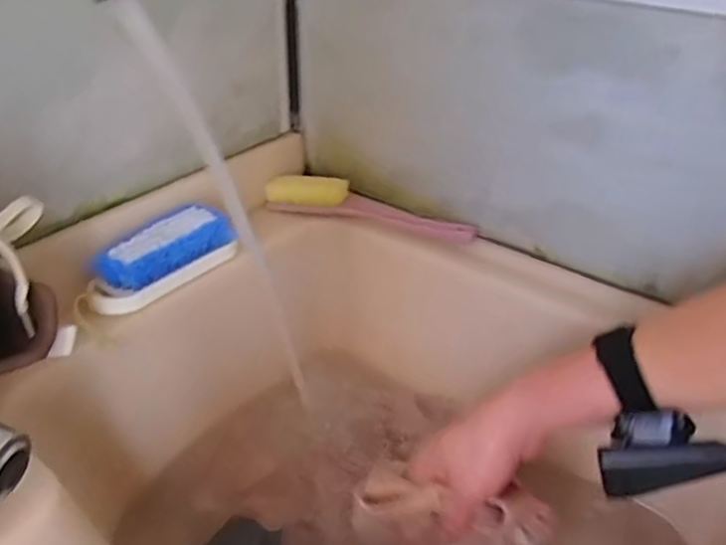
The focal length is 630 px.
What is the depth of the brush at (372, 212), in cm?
67.1
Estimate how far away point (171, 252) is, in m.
0.546
